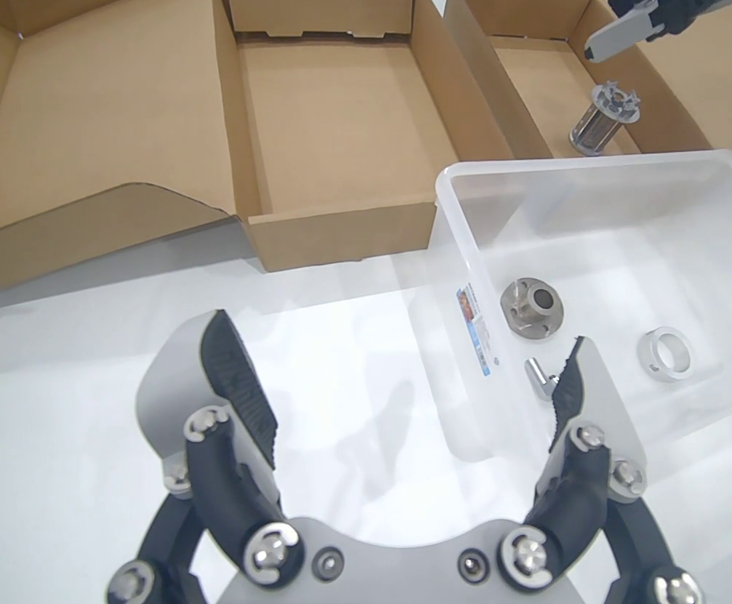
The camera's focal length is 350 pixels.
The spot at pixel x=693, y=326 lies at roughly 12.4 inches from the camera.
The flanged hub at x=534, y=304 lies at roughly 11.2 inches from the camera.
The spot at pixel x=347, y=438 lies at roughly 9.6 inches from the camera.
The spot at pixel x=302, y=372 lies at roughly 10.2 inches from the camera.
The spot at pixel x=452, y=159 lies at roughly 14.1 inches from the camera.
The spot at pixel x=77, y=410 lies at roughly 9.2 inches from the camera.
